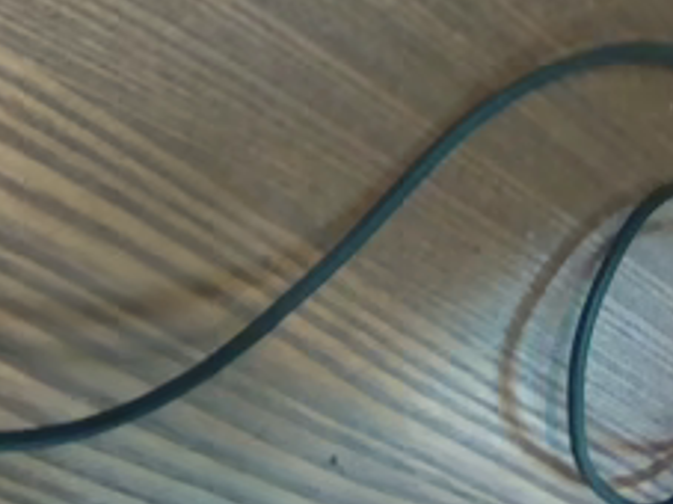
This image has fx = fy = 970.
Operator: If I'm looking through this camera, how far away is point column 502, row 75?
A: 19.2 inches
B: 9.5 inches
Robot: B: 9.5 inches
Operator: If you measured from the camera, would point column 34, row 262 or point column 375, row 363 be closer?
A: point column 34, row 262
B: point column 375, row 363
Robot: A: point column 34, row 262
Operator: Point column 66, row 238 is how far from the camera?
A: 7.6 inches
B: 4.6 inches
Robot: A: 7.6 inches
